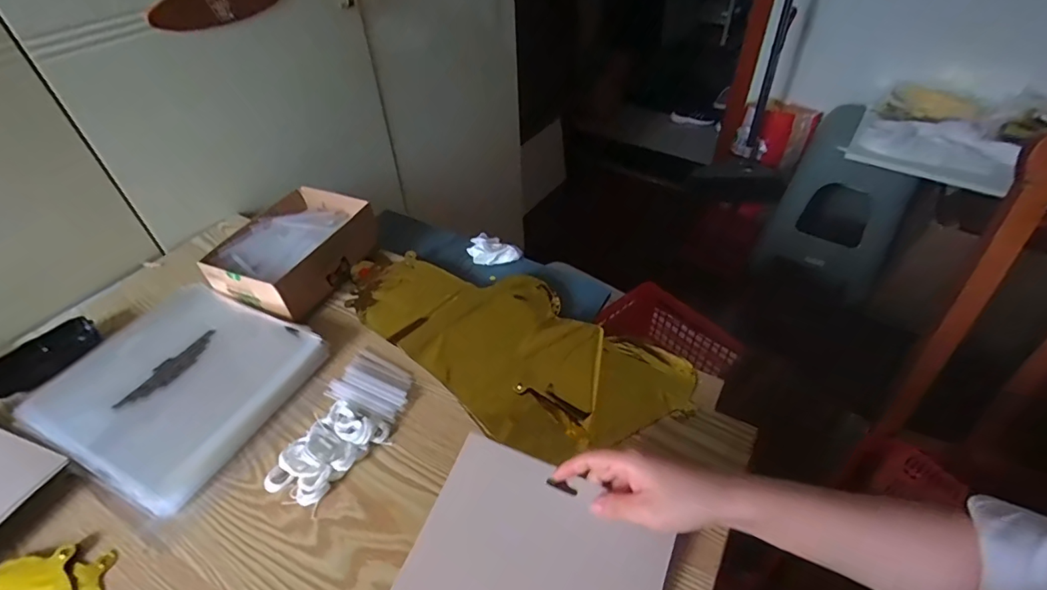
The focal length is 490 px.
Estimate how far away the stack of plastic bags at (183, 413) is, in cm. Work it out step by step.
Opposite edges: (14, 417), (327, 347)
Physical size ≈ 34.2 cm
Apparent size = √((327 - 14)² + (417 - 347)²) = 321 px
Depth = focal length · physical size / apparent size = 490 · 34.2 / 321 = 52.2 cm
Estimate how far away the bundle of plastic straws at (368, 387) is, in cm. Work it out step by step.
Opposite edges: (332, 380), (400, 415)
Physical size ≈ 8.1 cm
Apparent size = √((400 - 332)² + (415 - 380)²) = 76 px
Depth = focal length · physical size / apparent size = 490 · 8.1 / 76 = 52.2 cm
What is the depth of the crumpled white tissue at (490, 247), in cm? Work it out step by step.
Opposite edges: (470, 240), (520, 258)
Physical size ≈ 7.6 cm
Apparent size = √((520 - 470)² + (258 - 240)²) = 53 px
Depth = focal length · physical size / apparent size = 490 · 7.6 / 53 = 70.3 cm
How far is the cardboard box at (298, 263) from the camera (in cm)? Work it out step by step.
Opposite edges: (238, 301), (364, 199)
Physical size ≈ 21.1 cm
Apparent size = √((364 - 238)² + (301 - 199)²) = 162 px
Depth = focal length · physical size / apparent size = 490 · 21.1 / 162 = 63.8 cm
